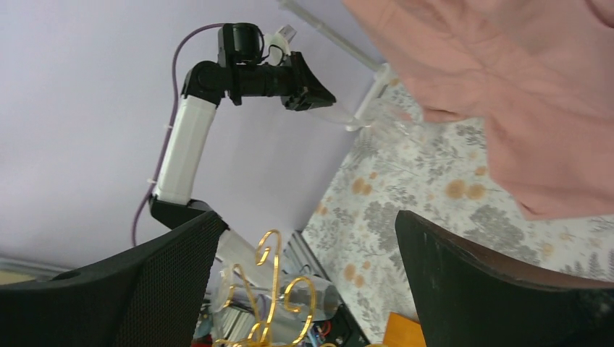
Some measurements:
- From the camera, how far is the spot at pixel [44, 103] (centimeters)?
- 66.5 centimeters
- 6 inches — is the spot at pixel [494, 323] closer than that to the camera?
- yes
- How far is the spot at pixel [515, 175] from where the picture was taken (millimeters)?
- 452 millimeters
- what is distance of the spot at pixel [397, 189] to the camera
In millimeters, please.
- 700 millimeters
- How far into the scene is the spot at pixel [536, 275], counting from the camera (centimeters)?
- 7.3 centimeters
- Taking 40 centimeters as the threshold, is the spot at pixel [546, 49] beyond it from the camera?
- no
